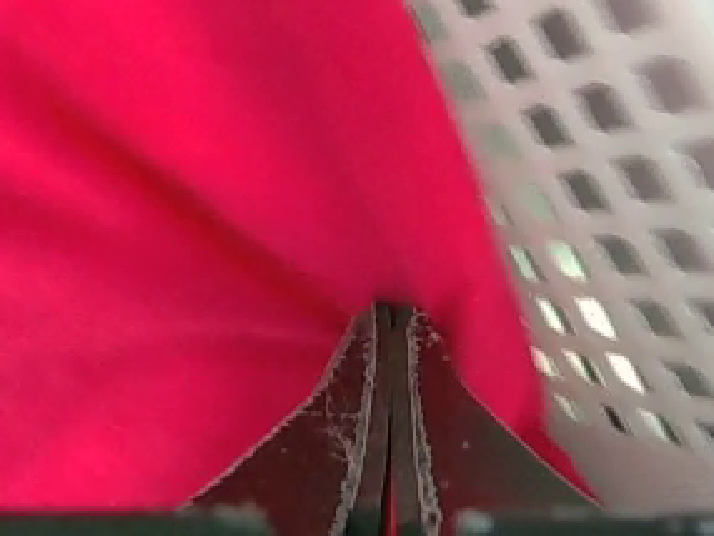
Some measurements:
From the viewpoint, the surface at (78,236) is farther than the surface at (442,422) by approximately 4.9 centimetres.
The surface at (83,419) is at a depth of 15.1 centimetres.
The segment joining the surface at (83,419) and the surface at (301,424) has a length of 6.2 centimetres.
The real-world distance between the surface at (351,226) and the surface at (78,236) is approximately 4.1 centimetres.
Looking through the camera, the surface at (351,226) is about 15.0 centimetres away.
The surface at (301,424) is at a depth of 10.0 centimetres.
Looking through the camera, the surface at (372,189) is about 15.0 centimetres away.
The distance between the camera and the surface at (276,454) comes out to 9.3 centimetres.
